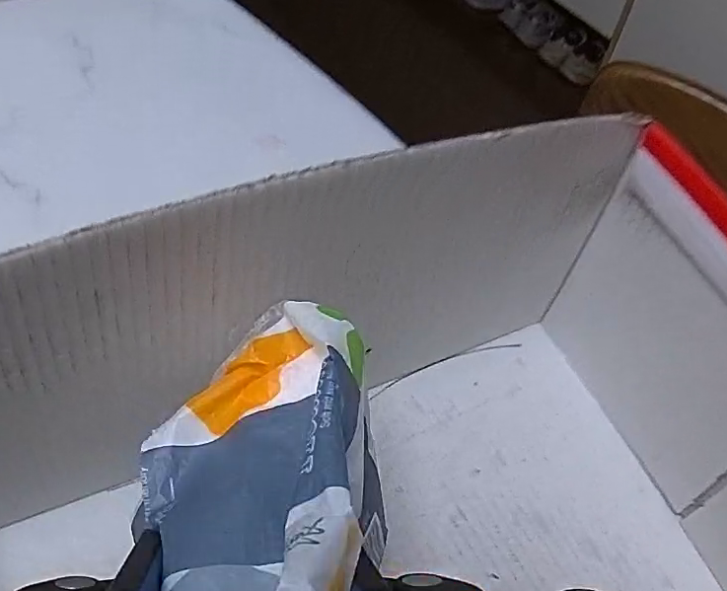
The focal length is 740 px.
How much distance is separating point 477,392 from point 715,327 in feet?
0.310

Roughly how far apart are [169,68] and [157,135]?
61 mm

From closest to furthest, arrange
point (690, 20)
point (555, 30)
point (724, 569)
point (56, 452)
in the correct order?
point (56, 452), point (724, 569), point (690, 20), point (555, 30)

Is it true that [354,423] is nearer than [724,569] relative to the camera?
Yes

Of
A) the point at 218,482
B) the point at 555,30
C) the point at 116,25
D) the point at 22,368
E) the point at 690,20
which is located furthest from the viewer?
the point at 555,30

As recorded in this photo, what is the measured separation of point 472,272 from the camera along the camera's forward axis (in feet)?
0.807

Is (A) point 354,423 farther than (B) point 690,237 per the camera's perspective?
No

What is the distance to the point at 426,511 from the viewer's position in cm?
24.2

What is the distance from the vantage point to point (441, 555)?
233mm

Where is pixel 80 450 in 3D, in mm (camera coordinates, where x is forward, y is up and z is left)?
(196, -44, 80)

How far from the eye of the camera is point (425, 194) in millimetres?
203

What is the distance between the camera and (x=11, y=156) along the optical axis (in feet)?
1.033

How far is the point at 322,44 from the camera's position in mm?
1895

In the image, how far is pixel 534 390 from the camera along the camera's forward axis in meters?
0.286

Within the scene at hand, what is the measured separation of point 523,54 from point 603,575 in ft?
6.774

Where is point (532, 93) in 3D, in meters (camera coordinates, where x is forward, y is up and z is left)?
(1.962, 0.559, -0.475)

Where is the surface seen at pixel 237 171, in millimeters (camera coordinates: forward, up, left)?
(336, 58, 57)

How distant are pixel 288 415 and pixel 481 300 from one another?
0.468 feet

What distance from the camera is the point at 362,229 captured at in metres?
0.198

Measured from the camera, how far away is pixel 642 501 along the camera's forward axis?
0.867 ft

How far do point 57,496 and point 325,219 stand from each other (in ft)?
0.387

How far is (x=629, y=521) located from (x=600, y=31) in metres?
1.915

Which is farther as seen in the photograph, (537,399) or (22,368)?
(537,399)
